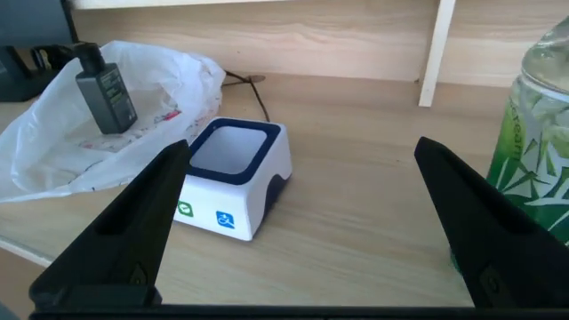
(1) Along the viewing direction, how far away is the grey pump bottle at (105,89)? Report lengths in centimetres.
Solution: Around 45 centimetres.
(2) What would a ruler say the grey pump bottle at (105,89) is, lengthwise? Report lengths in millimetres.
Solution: About 139 millimetres, I think.
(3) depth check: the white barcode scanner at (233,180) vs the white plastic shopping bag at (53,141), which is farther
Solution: The white plastic shopping bag, I'd say.
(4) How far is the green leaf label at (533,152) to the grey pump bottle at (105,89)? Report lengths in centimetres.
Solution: The distance is about 51 centimetres.
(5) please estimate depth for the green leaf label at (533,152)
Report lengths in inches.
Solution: The camera is 6 inches from the green leaf label at (533,152).
